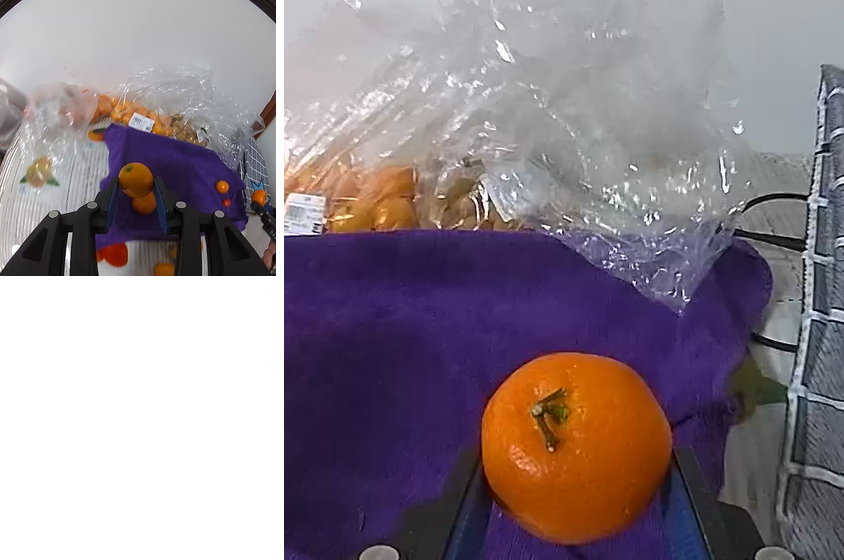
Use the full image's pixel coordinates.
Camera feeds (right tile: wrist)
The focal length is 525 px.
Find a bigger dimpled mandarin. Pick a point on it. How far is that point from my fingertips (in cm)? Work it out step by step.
Where the fingertips would meet: pixel (581, 472), depth: about 12.9 cm
Bigger dimpled mandarin: pixel (575, 447), depth: about 9.9 cm
Ahead = object depth - fingertip depth = 9.9 - 12.9 = -3.0 cm
Right of the fingertips: about -0.1 cm
Down from the fingertips: about -1.4 cm
Total distance = sqrt(ahead^2 + right^2 + down^2) = sqrt((-3.0)^2 + (-0.1)^2 + (-1.4)^2) = 3.3 cm
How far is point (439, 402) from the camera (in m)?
0.256
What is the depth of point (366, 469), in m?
0.231
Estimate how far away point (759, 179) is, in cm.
39.3
